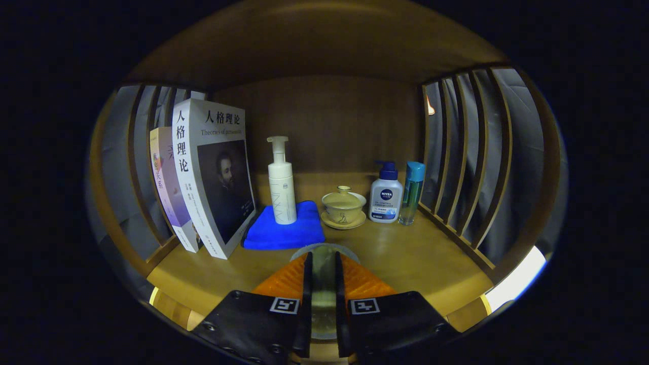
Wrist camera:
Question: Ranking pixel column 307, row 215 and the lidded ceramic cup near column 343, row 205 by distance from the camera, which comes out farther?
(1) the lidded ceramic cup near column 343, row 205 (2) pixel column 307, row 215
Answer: 2

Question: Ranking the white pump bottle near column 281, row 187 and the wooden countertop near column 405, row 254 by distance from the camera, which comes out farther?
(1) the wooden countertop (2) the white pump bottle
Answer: 2

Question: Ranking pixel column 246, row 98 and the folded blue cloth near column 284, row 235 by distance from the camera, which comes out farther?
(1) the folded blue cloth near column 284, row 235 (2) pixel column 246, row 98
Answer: 2

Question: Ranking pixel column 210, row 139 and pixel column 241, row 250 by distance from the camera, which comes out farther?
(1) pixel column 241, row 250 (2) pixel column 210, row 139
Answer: 1

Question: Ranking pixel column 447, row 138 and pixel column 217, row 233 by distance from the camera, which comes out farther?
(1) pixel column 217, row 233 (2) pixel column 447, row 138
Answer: 2

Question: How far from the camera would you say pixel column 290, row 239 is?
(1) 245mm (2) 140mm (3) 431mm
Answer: 1

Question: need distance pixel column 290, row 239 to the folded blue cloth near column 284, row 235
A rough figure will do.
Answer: 12mm.

